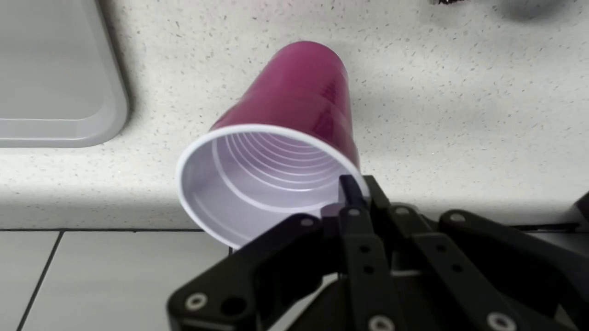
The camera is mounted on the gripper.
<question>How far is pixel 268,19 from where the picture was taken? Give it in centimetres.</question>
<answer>25.3 centimetres</answer>
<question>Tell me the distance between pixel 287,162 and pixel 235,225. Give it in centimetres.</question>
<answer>5.4 centimetres</answer>
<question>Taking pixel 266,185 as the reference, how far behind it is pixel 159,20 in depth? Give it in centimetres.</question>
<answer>3.4 centimetres</answer>
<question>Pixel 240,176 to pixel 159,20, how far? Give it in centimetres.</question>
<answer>13.6 centimetres</answer>
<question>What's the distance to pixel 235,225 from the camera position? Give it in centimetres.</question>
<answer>19.3 centimetres</answer>
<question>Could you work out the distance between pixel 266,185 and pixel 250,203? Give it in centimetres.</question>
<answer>1.6 centimetres</answer>
